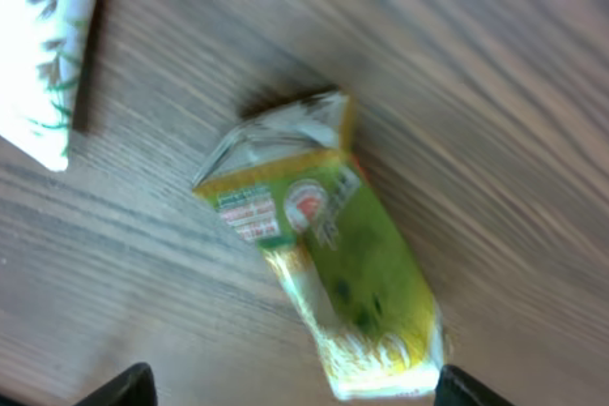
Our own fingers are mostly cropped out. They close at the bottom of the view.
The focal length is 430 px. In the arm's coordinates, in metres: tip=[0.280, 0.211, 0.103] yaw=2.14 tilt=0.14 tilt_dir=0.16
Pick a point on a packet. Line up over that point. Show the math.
Packet: at (280, 180)
Spot straight below the gripper: (302, 256)
Error right in the image: about -0.007 m
Error up in the image: about 0.024 m
Image right, in the arm's axes = (cos(yaw), sin(yaw)) = (cos(2.14), sin(2.14)) = (-0.539, 0.842)
Image up, in the arm's axes = (-sin(yaw), cos(yaw)) = (-0.842, -0.539)
Move = error right * image right + error up * image up = -0.007 * (-0.539, 0.842) + 0.024 * (-0.842, -0.539) = (-0.016, -0.019) m
New position = tip + move = (0.280, 0.211) + (-0.016, -0.019) = (0.264, 0.192) m
Distance to move = sqrt((-0.016)^2 + (-0.019)^2) = 0.025 m
Lined up already (within 0.02 m)? 0.025 >= 0.02, so no
